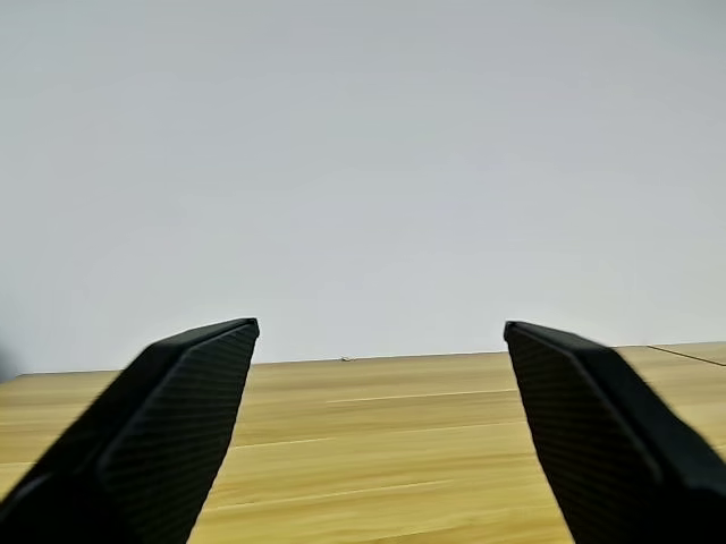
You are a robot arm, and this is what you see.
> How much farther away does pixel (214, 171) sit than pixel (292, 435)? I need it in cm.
22.0
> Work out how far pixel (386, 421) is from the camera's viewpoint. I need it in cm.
55.7
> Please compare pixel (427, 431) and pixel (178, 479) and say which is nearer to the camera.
pixel (178, 479)
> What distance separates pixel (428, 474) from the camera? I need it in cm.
42.6
